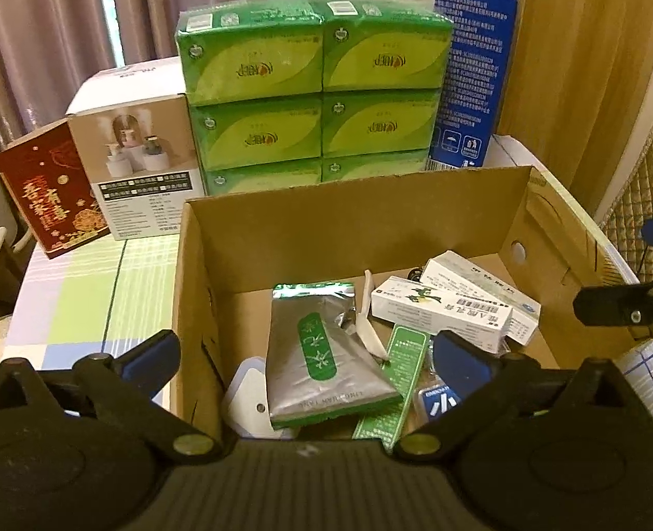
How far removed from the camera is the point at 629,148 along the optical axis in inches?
28.46

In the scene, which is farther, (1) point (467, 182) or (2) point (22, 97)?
(2) point (22, 97)

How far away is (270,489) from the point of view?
0.168 feet

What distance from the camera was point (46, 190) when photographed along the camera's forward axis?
1.109 ft

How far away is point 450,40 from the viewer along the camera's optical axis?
1.058 feet

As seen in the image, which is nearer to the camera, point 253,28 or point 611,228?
point 253,28

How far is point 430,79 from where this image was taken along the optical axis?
1.165ft

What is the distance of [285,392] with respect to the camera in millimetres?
231

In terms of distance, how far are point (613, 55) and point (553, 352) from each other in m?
0.640

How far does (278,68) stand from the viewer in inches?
12.51

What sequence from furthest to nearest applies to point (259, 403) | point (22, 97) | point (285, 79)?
point (22, 97)
point (285, 79)
point (259, 403)

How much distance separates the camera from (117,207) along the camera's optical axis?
39.1 centimetres

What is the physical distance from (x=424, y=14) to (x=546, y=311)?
1.035 ft

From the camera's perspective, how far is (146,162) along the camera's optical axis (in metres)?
0.358

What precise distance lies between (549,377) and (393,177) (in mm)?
250

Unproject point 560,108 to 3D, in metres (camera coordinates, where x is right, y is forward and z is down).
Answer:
(0.455, 0.601, -0.291)

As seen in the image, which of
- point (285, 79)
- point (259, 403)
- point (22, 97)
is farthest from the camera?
point (22, 97)

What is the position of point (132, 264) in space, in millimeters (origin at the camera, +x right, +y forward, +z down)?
(-223, 407, 1)

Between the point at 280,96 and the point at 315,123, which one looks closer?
the point at 280,96

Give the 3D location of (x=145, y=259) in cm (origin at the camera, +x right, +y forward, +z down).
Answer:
(-20.9, 41.4, -0.5)

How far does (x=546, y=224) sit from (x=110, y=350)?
439 millimetres

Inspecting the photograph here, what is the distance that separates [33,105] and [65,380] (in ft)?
4.654

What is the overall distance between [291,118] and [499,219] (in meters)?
0.239
